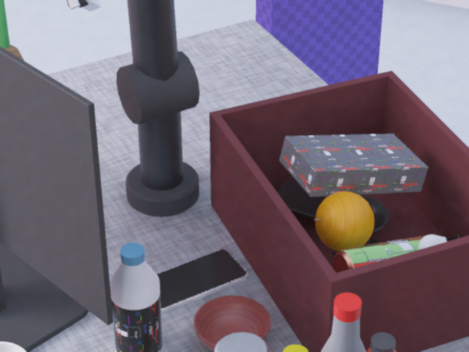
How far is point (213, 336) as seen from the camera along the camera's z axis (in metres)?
1.59

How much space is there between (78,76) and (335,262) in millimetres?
773

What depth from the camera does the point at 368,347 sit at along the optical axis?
1525mm

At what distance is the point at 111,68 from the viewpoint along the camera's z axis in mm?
2150

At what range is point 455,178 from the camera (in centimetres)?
168.3

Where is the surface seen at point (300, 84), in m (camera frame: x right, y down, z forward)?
(0.117, -0.161, 2.104)

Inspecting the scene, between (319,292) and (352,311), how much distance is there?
0.18 m

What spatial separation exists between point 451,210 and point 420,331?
0.782ft

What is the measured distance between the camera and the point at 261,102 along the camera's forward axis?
5.728 feet

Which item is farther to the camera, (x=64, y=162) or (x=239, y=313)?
(x=239, y=313)

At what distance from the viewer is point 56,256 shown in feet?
4.75

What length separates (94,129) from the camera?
126.2 centimetres

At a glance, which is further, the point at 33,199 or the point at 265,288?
the point at 265,288

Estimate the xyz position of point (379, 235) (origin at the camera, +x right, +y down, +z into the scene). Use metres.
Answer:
(0.215, 0.088, 1.760)

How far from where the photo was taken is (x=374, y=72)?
3570 mm

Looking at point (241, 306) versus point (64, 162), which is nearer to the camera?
point (64, 162)

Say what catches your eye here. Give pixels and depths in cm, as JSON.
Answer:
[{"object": "bottle", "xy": [135, 303], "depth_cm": 147.8}, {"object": "phone", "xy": [198, 279], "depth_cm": 167.6}]

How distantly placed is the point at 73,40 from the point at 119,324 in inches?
105.29
